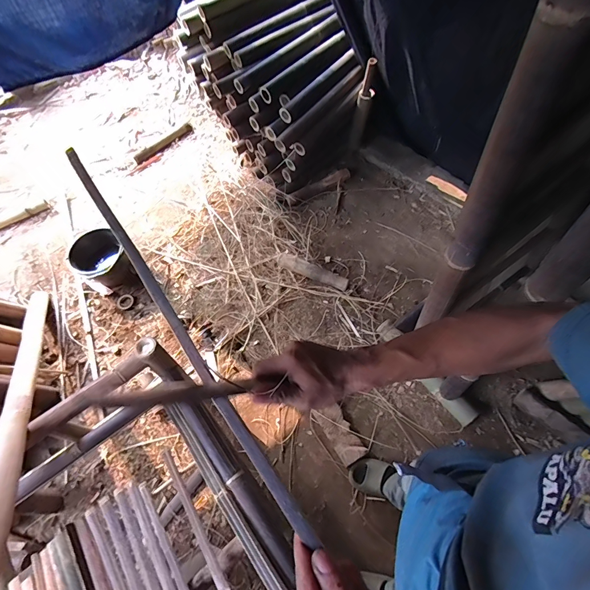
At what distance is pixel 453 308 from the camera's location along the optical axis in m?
1.449

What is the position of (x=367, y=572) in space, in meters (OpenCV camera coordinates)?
(0.234, 0.891, 1.102)

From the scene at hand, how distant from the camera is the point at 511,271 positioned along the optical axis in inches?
53.58

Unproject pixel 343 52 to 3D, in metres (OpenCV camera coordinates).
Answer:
(0.231, -1.145, 1.623)

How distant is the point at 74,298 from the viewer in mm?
1725

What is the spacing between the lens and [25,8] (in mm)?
1358

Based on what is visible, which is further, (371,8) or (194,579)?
(371,8)

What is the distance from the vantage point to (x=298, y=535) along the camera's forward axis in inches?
12.32

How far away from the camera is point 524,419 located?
129.2cm

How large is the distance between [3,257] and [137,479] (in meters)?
1.477

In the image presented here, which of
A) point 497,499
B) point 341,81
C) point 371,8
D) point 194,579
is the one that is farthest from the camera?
point 341,81

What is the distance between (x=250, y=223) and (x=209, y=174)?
47.0 cm

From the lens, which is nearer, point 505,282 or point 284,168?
point 505,282

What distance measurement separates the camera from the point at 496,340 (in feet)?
1.207

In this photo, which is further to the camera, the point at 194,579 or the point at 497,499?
the point at 194,579

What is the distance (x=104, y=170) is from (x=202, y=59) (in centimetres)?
92.5

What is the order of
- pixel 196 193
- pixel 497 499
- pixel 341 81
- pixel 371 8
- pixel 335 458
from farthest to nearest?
1. pixel 196 193
2. pixel 341 81
3. pixel 371 8
4. pixel 335 458
5. pixel 497 499

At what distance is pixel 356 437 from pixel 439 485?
862 millimetres

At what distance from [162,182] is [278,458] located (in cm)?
169.1

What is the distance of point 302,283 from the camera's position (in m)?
1.680

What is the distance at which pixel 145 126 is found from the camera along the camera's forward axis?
2.374 meters

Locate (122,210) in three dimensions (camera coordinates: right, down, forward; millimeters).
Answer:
(-1001, -488, 1991)

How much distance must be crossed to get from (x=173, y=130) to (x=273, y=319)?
61.69 inches
